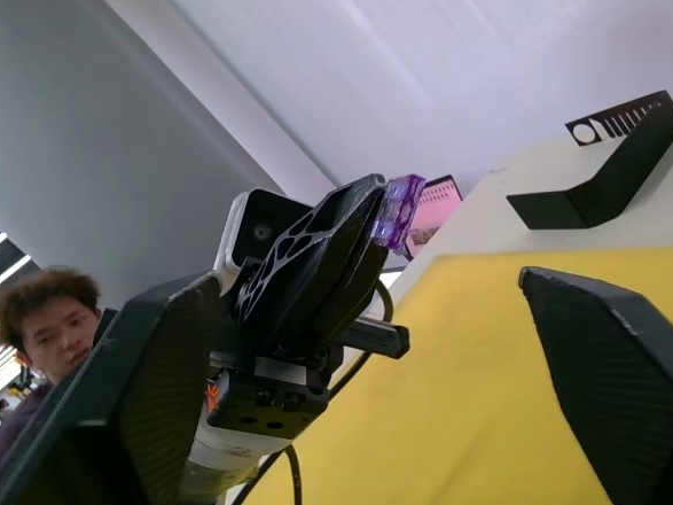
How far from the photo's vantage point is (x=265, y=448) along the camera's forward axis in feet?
0.590

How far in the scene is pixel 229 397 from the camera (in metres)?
0.150

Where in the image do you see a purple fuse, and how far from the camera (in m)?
(400, 211), 0.113 m

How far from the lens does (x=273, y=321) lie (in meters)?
0.153

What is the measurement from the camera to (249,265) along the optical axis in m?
0.184

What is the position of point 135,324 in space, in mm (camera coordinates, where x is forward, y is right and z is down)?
(68, -30, 11)

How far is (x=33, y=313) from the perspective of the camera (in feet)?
2.977

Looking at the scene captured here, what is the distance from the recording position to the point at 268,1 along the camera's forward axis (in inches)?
40.74

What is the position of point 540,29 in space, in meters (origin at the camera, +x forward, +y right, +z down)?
(0.692, 0.313, -0.342)

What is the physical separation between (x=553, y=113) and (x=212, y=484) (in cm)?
79.2

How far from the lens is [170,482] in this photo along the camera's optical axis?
7.3 centimetres

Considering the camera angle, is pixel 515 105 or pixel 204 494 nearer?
pixel 204 494

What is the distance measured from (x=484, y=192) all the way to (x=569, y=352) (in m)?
0.687

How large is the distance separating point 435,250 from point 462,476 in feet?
1.357

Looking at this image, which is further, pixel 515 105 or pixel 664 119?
pixel 515 105

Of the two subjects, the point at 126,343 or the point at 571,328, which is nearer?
the point at 126,343

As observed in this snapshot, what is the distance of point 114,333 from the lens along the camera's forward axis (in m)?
0.067

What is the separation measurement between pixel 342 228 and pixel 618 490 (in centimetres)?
8.0
